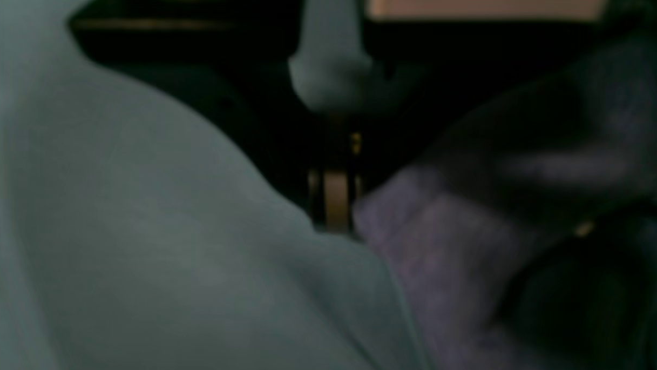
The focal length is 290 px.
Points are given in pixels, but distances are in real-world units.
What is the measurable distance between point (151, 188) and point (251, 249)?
0.142ft

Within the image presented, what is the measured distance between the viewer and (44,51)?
0.100m

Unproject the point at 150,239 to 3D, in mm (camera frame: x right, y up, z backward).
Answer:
(-66, -20, -109)

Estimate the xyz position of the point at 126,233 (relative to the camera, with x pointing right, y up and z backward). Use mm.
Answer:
(-74, -18, -107)

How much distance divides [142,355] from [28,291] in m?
0.045

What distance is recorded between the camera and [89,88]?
10.4 centimetres

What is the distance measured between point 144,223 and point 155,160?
2.3 cm

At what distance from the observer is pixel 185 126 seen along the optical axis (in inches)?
4.33

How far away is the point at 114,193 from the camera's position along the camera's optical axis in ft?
0.348

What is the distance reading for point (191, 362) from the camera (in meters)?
0.113

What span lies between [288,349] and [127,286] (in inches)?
2.59

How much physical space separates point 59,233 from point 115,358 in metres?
0.049

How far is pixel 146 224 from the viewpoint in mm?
108

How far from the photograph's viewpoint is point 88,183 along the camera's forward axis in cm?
10.4

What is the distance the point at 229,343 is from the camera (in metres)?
0.115

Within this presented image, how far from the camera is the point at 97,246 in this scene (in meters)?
0.105

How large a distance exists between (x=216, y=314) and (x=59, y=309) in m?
0.053

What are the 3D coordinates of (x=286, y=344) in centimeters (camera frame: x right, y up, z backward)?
(-1.7, -6.6, -12.0)
